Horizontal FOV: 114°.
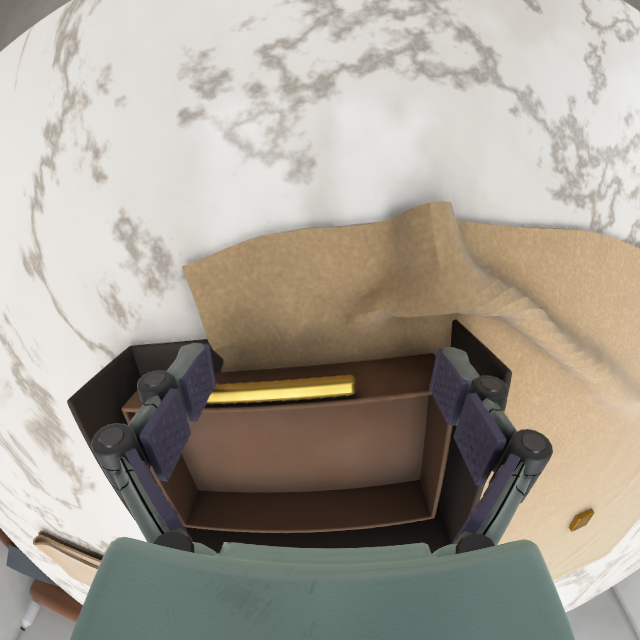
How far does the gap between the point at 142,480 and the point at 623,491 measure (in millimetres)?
553

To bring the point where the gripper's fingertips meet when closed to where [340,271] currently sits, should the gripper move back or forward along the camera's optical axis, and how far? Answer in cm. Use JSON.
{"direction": "forward", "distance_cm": 3.3}

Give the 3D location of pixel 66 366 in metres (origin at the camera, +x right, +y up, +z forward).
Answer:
(-0.201, -0.037, 0.199)

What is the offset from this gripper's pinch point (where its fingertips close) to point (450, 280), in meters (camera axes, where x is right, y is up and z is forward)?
(0.057, 0.040, -0.003)

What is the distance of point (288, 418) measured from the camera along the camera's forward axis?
0.195m

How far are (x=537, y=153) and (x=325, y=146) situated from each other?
13.1cm

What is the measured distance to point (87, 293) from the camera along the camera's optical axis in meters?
0.179

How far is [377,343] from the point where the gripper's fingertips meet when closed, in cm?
5.4

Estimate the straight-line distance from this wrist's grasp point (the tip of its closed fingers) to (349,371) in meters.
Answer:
0.038

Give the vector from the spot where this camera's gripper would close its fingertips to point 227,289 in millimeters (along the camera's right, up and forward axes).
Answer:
(-53, 40, 36)

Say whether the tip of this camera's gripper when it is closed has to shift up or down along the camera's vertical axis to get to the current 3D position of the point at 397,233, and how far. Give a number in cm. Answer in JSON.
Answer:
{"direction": "up", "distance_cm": 6.6}

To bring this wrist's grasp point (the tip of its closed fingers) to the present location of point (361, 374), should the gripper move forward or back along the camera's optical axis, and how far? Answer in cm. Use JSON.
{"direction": "forward", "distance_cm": 3.0}

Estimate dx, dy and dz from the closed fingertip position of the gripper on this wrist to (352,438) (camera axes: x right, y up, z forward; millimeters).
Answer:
(20, -55, 62)

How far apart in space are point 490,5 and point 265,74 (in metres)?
0.155

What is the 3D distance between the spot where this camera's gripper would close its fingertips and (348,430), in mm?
79

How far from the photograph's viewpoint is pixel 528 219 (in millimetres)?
162

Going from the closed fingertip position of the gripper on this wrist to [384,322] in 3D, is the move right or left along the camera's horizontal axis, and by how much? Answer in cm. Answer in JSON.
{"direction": "right", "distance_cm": 3.4}

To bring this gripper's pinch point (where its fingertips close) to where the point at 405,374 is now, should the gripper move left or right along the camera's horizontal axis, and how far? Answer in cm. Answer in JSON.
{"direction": "right", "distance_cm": 4.3}

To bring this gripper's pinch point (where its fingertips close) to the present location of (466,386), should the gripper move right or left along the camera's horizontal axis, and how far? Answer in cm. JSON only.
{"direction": "right", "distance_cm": 5.4}

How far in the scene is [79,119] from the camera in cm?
13.9
